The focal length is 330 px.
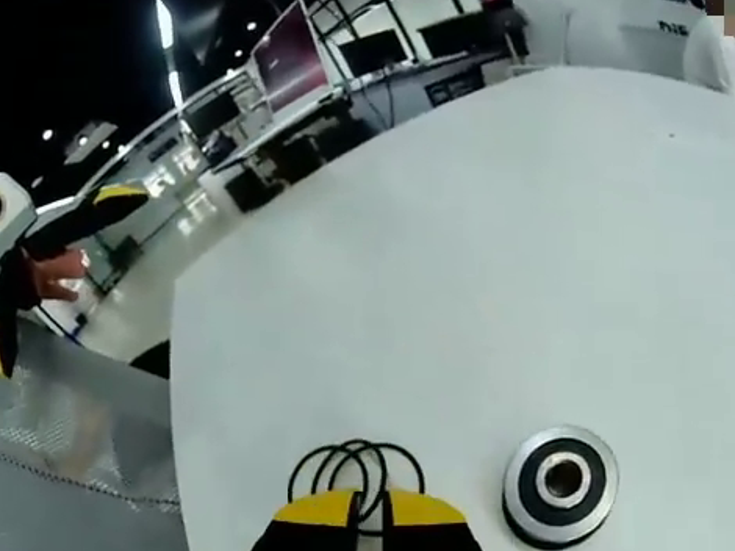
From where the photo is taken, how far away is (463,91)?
6.091ft

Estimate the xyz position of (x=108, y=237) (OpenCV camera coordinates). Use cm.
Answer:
(-370.5, -71.7, 369.1)

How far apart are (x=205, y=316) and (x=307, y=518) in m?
0.297

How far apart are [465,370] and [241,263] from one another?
1.046 ft

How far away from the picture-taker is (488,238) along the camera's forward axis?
22.2cm

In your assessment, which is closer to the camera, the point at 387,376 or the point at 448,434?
the point at 448,434

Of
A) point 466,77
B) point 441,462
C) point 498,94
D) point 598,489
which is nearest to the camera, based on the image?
point 598,489

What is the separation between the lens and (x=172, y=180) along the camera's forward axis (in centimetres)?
413.6

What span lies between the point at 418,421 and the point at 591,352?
0.295 ft

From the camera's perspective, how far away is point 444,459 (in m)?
0.120

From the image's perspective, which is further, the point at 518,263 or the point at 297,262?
the point at 297,262

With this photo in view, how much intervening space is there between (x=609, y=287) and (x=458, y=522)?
14.8 centimetres

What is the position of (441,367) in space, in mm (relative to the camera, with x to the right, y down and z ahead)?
(37, 45, 158)

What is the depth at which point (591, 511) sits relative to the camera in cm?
6.6

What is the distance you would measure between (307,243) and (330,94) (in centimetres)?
40.1

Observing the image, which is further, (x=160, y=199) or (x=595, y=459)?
(x=160, y=199)

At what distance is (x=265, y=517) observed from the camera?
0.413 ft

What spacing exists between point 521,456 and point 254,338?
212 millimetres

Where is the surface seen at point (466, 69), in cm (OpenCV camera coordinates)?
(62.4, -135.4, 177.1)

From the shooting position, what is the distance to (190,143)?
4086 mm

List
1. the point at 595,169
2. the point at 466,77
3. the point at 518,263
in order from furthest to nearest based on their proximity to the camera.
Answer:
the point at 466,77, the point at 595,169, the point at 518,263

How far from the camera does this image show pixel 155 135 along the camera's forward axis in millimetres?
3814

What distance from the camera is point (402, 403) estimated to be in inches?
5.96
